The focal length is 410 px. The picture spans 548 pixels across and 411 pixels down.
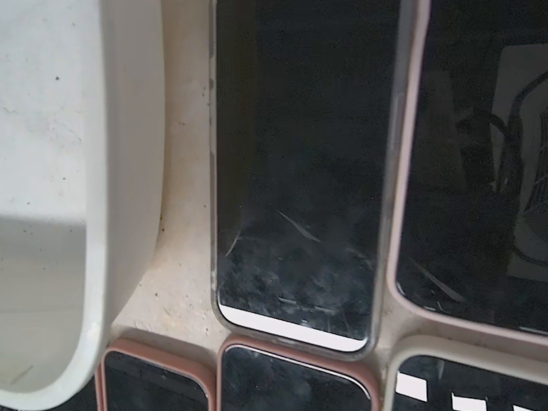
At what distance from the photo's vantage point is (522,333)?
0.543ft

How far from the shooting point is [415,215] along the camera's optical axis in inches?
6.48

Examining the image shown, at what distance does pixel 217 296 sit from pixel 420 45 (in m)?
0.129

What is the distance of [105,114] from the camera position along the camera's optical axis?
0.371ft

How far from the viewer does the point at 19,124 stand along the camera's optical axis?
0.731 feet

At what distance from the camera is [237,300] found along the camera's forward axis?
0.195m

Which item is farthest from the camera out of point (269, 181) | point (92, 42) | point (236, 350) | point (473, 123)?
point (236, 350)

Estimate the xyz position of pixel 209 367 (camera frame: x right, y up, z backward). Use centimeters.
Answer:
(-3.6, -8.0, -21.8)

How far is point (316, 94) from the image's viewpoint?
164 millimetres

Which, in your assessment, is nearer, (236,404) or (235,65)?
(235,65)

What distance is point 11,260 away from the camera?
0.237 metres

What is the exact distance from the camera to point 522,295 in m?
0.162

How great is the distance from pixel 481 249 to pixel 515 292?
0.68 inches

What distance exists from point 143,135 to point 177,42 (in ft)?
0.196

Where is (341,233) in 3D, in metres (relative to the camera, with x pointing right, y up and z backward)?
(0.025, -0.011, -0.174)

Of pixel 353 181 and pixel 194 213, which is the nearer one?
pixel 353 181

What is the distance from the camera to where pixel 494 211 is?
15.8cm

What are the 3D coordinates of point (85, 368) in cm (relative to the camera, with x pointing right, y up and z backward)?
(-6.8, -5.4, -13.6)

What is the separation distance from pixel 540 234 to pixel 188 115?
14.0 cm

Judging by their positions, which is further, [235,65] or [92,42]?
[235,65]

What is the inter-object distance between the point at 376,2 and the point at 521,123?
60mm

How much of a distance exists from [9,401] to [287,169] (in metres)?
0.146

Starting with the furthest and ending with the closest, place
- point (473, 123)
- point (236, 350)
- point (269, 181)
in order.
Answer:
point (236, 350)
point (269, 181)
point (473, 123)
